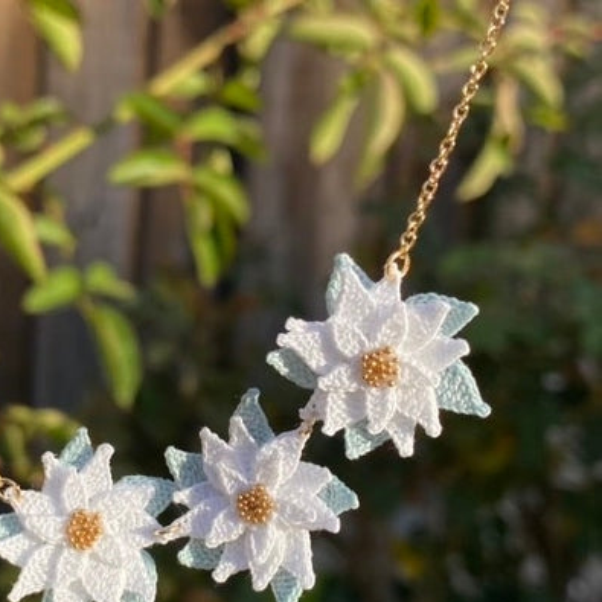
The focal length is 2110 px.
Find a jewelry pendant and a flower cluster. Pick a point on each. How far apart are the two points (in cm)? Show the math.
Jewelry pendant: pixel (255, 505), depth: about 23.9 cm
Flower cluster: pixel (246, 470), depth: about 24.1 cm
Offset in the image plane: about 0.4 cm
Depth offset = 24.1 - 23.9 = 0.2 cm
Straight-line distance = sqrt(offset in the image plane^2 + depth offset^2) = sqrt(0.4^2 + 0.2^2) = 0.4 cm
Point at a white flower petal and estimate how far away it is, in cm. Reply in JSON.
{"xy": [104, 587], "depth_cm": 24.2}
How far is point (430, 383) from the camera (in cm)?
23.6
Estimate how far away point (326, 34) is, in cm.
34.2
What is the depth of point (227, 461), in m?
0.24
